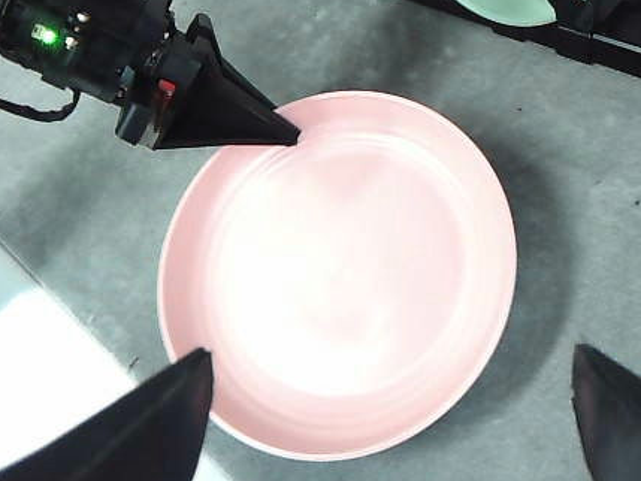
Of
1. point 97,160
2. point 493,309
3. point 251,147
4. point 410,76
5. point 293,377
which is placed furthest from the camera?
point 97,160

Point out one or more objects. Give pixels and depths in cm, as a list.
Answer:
- pink plate [341,277]: 40.6 cm
- white ledge [5,390]: 50.7 cm

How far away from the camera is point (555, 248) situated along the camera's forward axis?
36.3 centimetres

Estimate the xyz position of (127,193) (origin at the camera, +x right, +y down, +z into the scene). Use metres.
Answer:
(-0.147, -0.037, 0.537)

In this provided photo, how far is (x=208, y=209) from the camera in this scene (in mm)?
425

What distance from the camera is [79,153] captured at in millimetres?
583

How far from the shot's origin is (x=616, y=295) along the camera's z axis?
33.8 cm

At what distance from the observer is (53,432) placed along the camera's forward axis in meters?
0.473

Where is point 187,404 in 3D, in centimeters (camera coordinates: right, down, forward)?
(-2.1, 2.6, 11.3)

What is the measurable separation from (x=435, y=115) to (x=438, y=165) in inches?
1.20

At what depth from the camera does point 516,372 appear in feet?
1.139

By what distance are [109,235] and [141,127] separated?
18.5 cm

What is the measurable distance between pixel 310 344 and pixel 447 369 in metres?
0.086

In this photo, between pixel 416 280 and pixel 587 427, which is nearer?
pixel 587 427

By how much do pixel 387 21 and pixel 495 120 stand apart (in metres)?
0.130

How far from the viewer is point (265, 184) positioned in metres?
0.436

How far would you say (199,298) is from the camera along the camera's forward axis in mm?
420

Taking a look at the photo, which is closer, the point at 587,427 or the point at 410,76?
the point at 587,427
